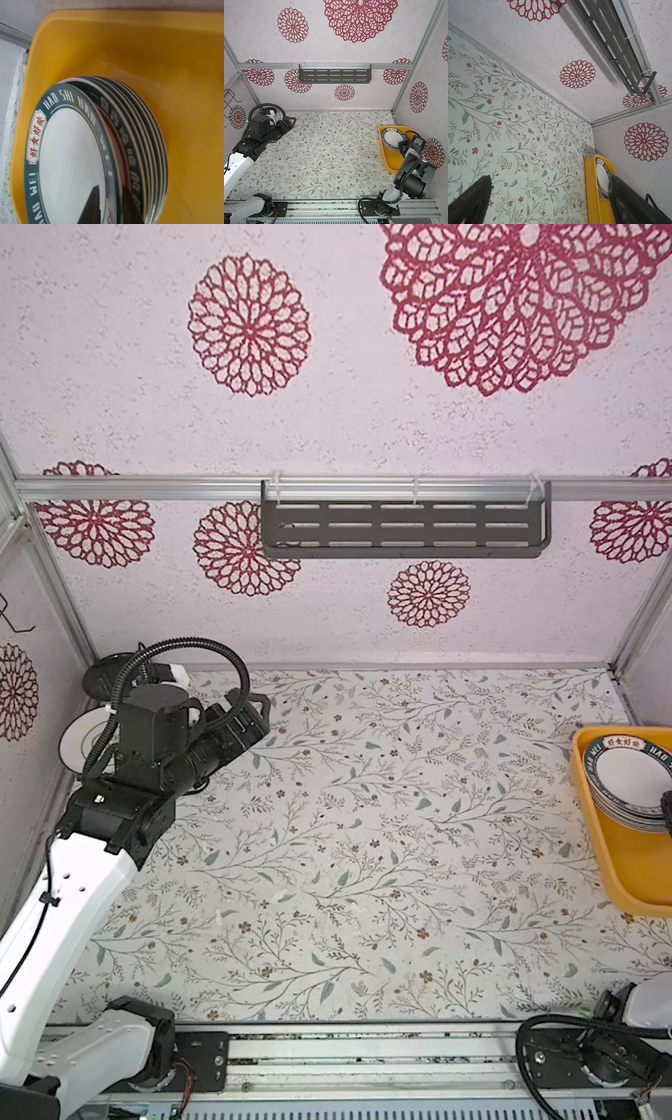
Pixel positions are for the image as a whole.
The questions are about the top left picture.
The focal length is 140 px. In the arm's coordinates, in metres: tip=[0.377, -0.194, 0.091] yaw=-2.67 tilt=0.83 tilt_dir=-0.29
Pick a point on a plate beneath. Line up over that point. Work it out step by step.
Plate beneath: pixel (125, 141)
Where the gripper would land: (109, 195)
Offset right in the picture ≈ 0.010 m
Offset up in the picture ≈ 0.034 m
Picture right, in the arm's axes = (cos(yaw), sin(yaw)) = (cos(-2.67), sin(-2.67)) = (-0.891, -0.454)
Picture up, in the arm's axes = (-sin(yaw), cos(yaw)) = (0.454, -0.891)
Move = offset right × picture right + offset up × picture up = 0.010 × (-0.891, -0.454) + 0.034 × (0.454, -0.891) = (0.007, -0.035) m
New position = tip + move = (0.377, -0.194) + (0.007, -0.035) = (0.384, -0.229) m
Length of the move = √(0.007² + (-0.035)²) = 0.036 m
Lined up already (within 0.02 m)? 0.036 ≥ 0.02, so no
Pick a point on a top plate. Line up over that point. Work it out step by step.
Top plate: pixel (70, 167)
Where the gripper would land: (109, 195)
Offset right in the picture ≈ -0.062 m
Offset up in the picture ≈ 0.004 m
Picture right, in the arm's axes = (cos(yaw), sin(yaw)) = (cos(-2.67), sin(-2.67)) = (-0.891, -0.454)
Picture up, in the arm's axes = (-sin(yaw), cos(yaw)) = (0.454, -0.891)
Move = offset right × picture right + offset up × picture up = -0.062 × (-0.891, -0.454) + 0.004 × (0.454, -0.891) = (0.057, 0.025) m
New position = tip + move = (0.377, -0.194) + (0.057, 0.025) = (0.434, -0.169) m
Length of the move = √(0.057² + 0.025²) = 0.062 m
Lined up already (within 0.02 m)? 0.062 ≥ 0.02, so no
